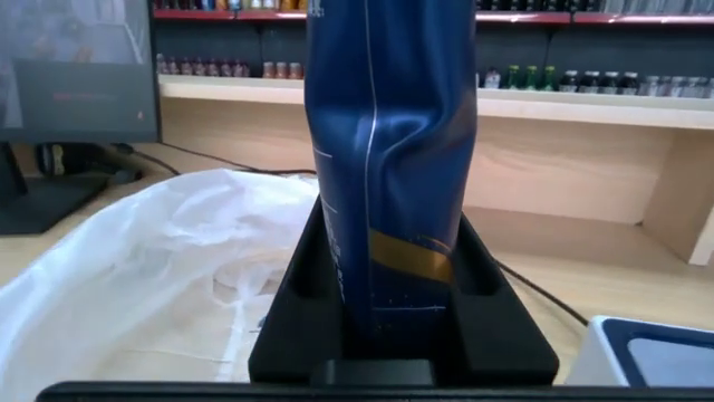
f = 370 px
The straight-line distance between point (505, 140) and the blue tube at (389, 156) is 0.519 metres.
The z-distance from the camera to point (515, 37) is 1.660 metres.
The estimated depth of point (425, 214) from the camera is 0.064 metres.
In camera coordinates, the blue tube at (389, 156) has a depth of 0.058 metres.
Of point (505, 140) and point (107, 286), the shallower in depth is point (107, 286).
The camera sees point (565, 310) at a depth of 0.350 metres.
